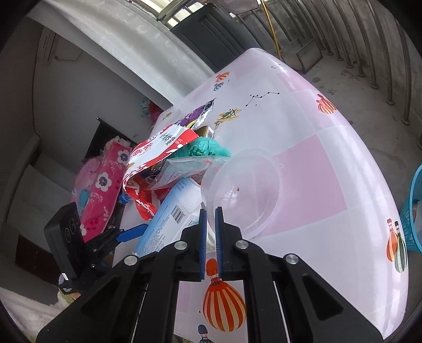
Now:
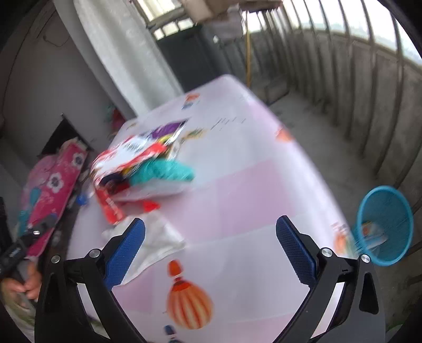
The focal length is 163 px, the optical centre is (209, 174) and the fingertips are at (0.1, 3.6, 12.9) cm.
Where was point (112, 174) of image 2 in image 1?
[147, 168]
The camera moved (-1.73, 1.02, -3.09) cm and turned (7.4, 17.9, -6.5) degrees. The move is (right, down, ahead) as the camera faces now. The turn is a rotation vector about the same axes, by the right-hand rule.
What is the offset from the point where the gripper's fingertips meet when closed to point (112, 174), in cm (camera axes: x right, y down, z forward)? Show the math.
Match in image 1: (147, 168)
Lens distortion: too large to triangulate
Estimated depth ≈ 25.5 cm
Right of the camera ≈ -17.4 cm
Down from the camera ≈ 0.1 cm
From the fingertips = (right, down, depth) - fingertips = (-17.4, 0.1, 25.5) - (0.1, 3.6, 12.9) = (-17.5, -3.5, 12.6) cm
Between the fingers? no
